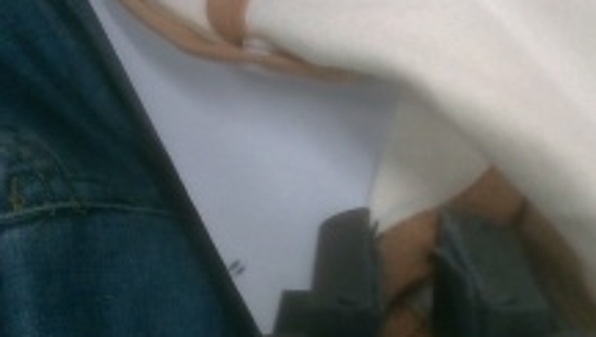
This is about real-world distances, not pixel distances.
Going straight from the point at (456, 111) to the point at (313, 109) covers 37 millimeters.
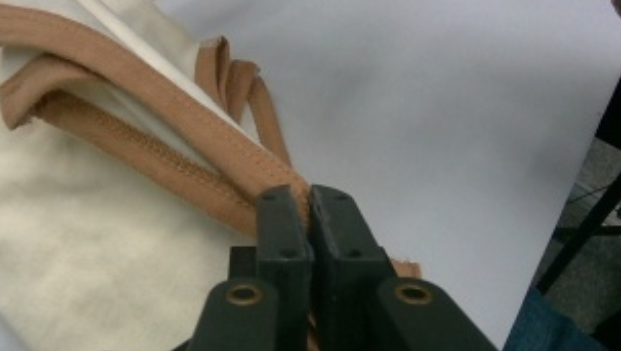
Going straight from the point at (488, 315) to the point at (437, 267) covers 27 millimeters.
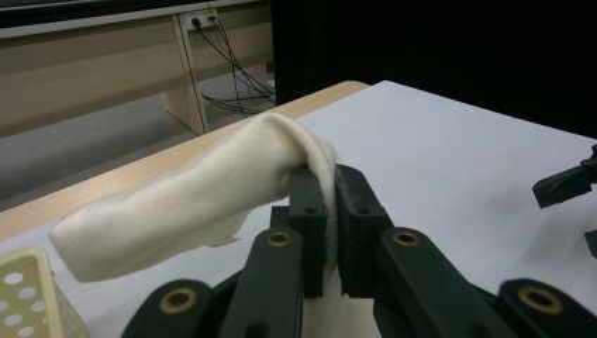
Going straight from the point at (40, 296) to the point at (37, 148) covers 2099 millimeters.
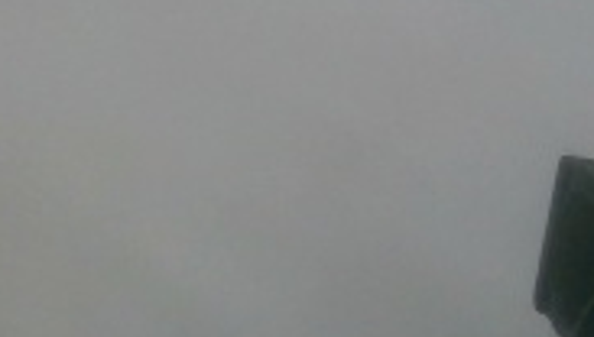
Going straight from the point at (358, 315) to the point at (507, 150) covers 88 millimeters.
